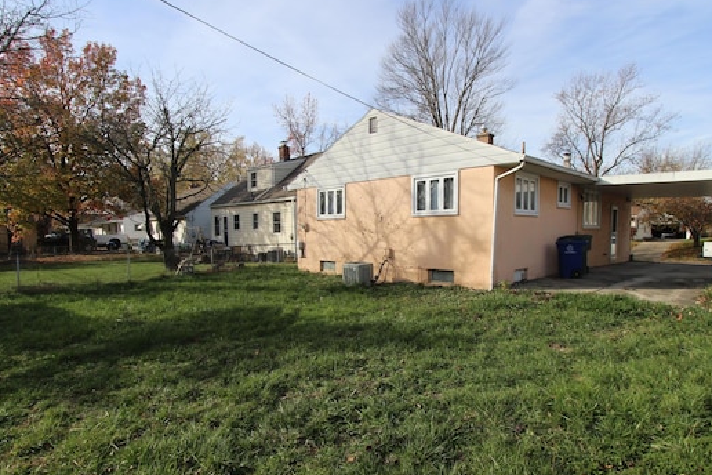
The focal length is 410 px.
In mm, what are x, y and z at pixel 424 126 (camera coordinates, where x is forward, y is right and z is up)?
(10580, 1763, 2837)

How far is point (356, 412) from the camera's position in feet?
11.7

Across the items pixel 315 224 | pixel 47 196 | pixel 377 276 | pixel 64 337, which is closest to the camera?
pixel 64 337

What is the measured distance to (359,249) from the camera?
12.7m

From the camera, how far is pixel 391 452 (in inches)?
115

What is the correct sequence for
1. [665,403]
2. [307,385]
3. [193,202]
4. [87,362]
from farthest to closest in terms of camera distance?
[193,202] → [87,362] → [307,385] → [665,403]

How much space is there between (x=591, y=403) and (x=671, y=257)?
23.4 m

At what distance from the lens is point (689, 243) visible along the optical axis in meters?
25.2

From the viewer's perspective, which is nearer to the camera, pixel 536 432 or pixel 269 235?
pixel 536 432

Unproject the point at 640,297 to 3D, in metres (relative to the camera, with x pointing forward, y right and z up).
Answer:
(8.13, 5.76, -1.22)

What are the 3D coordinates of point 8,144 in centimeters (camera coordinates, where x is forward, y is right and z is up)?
(1096, -911, 243)

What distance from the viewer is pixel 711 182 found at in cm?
1081

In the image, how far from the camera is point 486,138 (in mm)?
12045

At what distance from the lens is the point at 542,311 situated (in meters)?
7.18

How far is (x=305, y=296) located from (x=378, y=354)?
451cm

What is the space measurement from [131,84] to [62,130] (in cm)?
708

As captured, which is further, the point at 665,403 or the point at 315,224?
the point at 315,224

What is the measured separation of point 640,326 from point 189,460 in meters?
6.42

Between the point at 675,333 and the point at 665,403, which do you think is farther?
the point at 675,333

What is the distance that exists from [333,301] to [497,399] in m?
5.40

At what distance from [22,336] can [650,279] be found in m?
13.9

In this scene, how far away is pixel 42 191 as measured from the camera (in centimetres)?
1900

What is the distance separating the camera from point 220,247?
2144 centimetres
